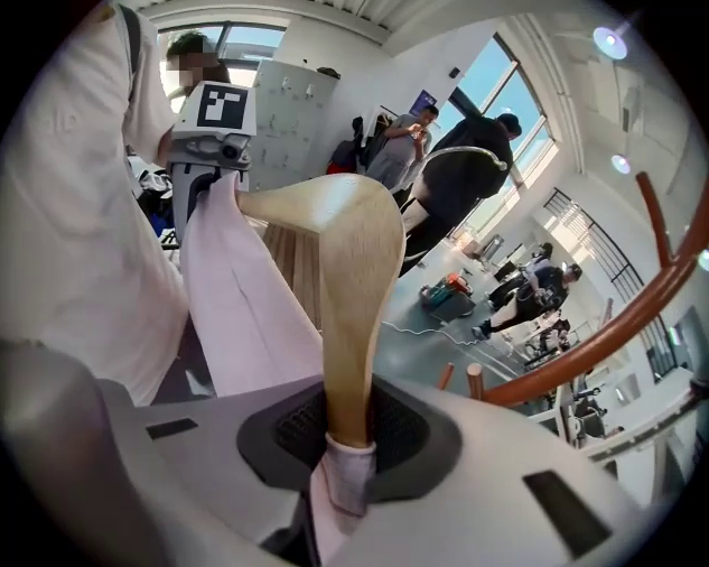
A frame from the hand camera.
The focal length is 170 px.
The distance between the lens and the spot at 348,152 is 1.93 meters.
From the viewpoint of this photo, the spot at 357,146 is 1.94 meters away.
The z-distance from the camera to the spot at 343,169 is 2.08 meters.
